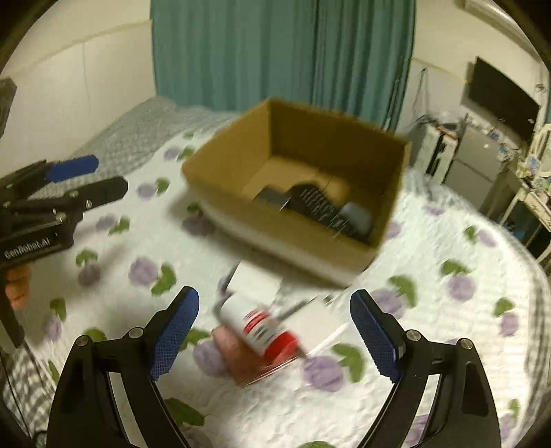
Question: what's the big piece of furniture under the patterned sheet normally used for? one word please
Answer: sleeping

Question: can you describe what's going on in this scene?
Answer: a cardboard box with some dark items in it sits on a bed with a floral sheet, next to a small pile of things including a white and red bottle-like object. black gripper fingers reach in from the bottom, and another black gripper is held out at the left. there are curtains and a screen on the wall in the background.

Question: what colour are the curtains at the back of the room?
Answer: teal green

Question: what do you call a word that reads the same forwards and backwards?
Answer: a palindrome

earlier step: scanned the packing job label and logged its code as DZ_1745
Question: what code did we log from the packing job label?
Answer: the code logged from the label was DZ_1745.

Question: Need depth of the spot at <218, 369> from the camera. (Unit: m)
Answer: 0.169

